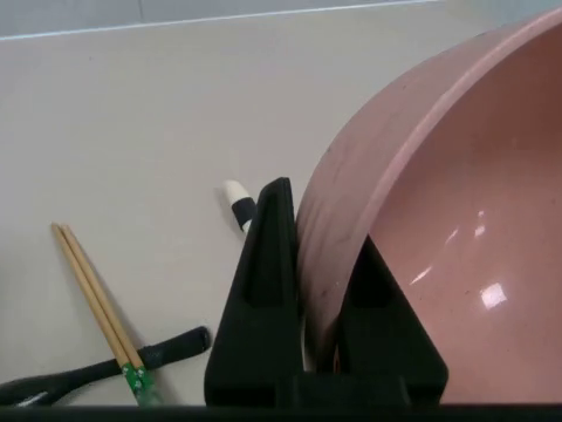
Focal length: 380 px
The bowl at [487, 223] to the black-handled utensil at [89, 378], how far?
approx. 26.0 cm

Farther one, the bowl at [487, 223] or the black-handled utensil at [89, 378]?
the black-handled utensil

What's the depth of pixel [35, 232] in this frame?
approx. 34.8 cm

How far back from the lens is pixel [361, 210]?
approx. 7.3 cm

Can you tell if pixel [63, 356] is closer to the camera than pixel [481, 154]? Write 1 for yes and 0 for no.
0

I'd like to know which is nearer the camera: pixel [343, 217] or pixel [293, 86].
pixel [343, 217]

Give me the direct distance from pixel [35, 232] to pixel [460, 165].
approx. 36.0 cm

